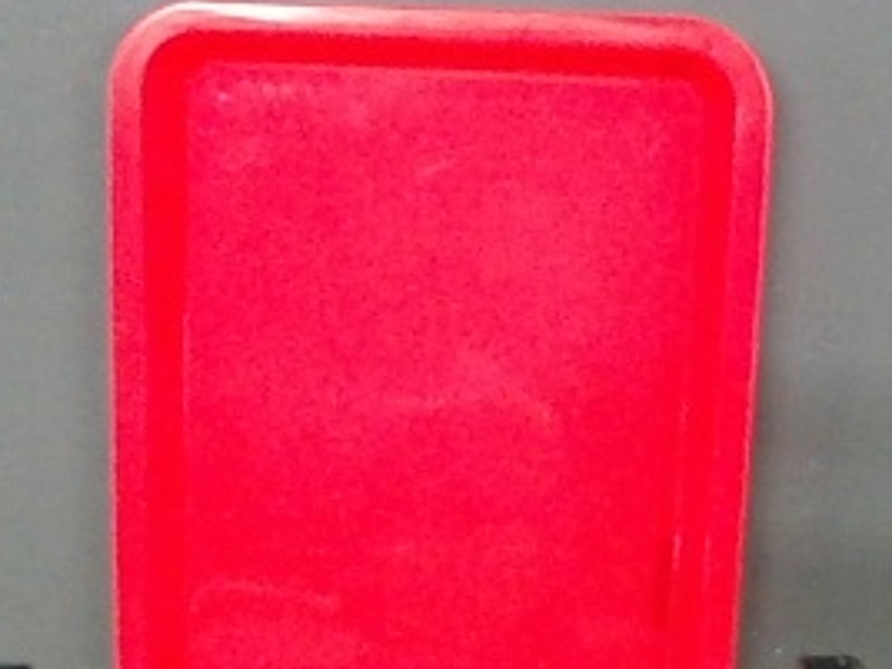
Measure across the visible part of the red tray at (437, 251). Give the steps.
Physical span ≈ 26.8 cm
Edges: (114, 389), (749, 411)
Span in pixels = √((749 − 114)² + (411 − 389)²) = 635 px
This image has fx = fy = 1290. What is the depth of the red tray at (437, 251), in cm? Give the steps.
Distance = focal length × physical span ÷ span in pixels = 1290 × 26.8 ÷ 635 = 54.4 cm
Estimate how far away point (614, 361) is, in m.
0.55
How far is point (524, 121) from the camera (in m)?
0.54
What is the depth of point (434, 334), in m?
0.56
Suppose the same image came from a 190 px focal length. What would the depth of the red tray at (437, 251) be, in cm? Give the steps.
Distance = focal length × physical span ÷ span in pixels = 190 × 26.8 ÷ 635 = 8.0 cm
